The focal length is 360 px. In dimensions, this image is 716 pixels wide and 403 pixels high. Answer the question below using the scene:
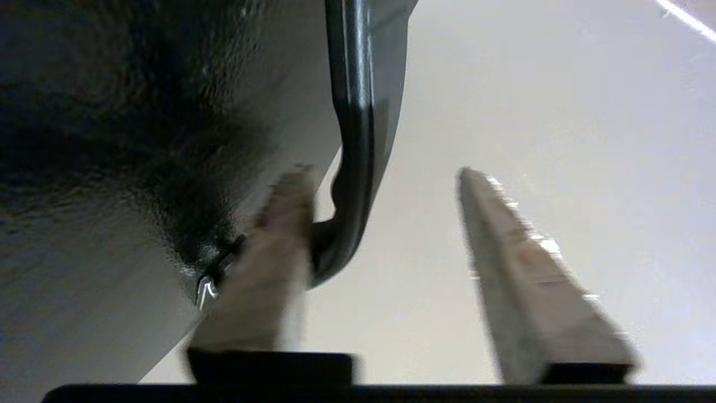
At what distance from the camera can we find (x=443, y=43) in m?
0.34

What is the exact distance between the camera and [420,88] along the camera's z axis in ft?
1.17
